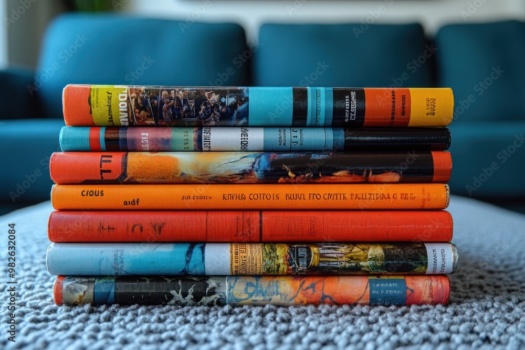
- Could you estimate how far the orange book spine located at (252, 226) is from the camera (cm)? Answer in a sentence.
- It's 33.6 centimetres away.
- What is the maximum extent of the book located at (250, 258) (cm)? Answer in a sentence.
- I'd guess 27.9 centimetres.
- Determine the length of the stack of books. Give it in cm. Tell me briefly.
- About 27.0 centimetres.
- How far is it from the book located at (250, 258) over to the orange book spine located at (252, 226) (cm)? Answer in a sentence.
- That's roughly 2.2 centimetres.
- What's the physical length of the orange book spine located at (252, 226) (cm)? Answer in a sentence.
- I'd put the orange book spine located at (252, 226) at 27.6 centimetres.
